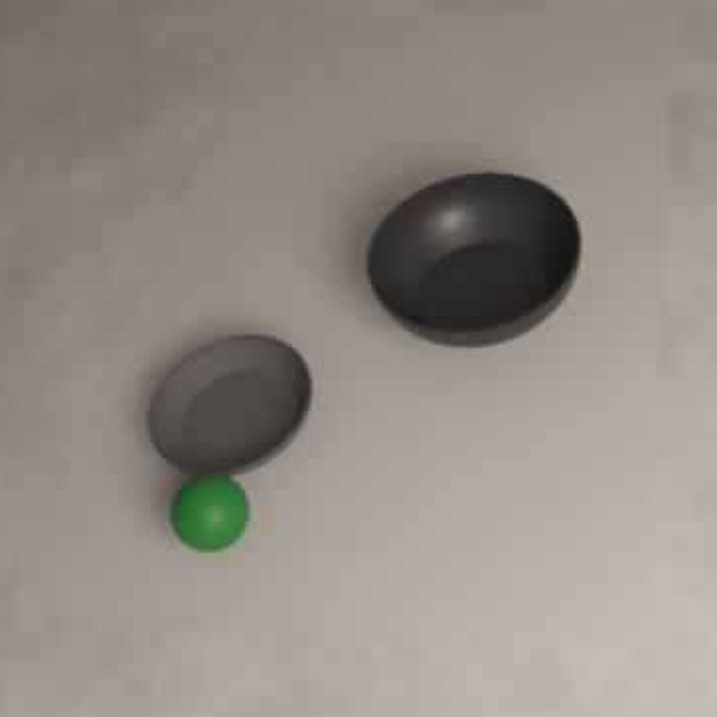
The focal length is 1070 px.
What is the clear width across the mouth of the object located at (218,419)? 98 mm
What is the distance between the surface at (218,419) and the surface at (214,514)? 96 mm
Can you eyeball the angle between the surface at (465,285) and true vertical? 90°
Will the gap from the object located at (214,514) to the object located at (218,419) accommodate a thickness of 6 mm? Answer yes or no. no
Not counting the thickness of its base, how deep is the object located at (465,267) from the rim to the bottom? 38 mm
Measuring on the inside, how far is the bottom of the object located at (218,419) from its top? 18 mm
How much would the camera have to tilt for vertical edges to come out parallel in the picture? 50°
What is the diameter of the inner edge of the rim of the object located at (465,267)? 127 mm
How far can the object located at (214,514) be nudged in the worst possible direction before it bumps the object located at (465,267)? 128 mm
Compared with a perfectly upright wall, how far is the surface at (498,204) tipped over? 31°
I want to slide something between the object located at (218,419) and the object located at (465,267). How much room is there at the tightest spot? 57 mm
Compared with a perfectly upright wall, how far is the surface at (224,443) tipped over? 90°
